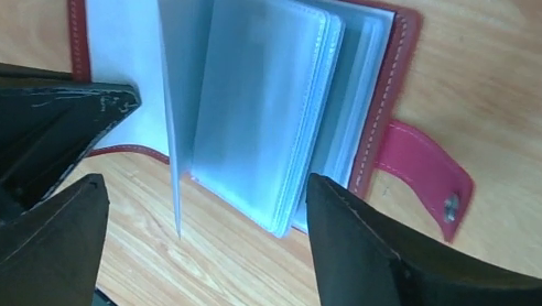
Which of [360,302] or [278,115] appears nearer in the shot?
[360,302]

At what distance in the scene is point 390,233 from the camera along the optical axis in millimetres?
99

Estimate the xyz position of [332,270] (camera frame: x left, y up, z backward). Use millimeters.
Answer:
(-14, -29, -120)

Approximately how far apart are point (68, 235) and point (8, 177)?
0.111m

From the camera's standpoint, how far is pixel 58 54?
0.268 metres

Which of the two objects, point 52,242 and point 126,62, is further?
point 126,62

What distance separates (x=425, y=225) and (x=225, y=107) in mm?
94

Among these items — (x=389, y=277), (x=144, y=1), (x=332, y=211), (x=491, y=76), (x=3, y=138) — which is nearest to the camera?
(x=389, y=277)

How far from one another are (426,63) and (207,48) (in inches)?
3.42

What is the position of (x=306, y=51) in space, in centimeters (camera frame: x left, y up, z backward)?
(-1.3, 3.8, -17.7)

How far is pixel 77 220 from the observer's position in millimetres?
111

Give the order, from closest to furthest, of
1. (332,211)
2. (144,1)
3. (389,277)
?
(389,277) < (332,211) < (144,1)

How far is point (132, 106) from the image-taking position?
228 millimetres

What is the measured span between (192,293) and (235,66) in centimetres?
14.7

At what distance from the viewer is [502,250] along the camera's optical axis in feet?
0.609

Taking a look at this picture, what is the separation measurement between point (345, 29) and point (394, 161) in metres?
0.055

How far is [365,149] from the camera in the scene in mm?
194

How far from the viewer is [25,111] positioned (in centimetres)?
19.2

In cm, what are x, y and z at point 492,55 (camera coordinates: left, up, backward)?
(-7.2, 3.3, -16.5)

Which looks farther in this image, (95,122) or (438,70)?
(95,122)

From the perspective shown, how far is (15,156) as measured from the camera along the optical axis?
0.642 feet

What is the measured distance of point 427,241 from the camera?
97 mm

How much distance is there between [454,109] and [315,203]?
7.2 centimetres
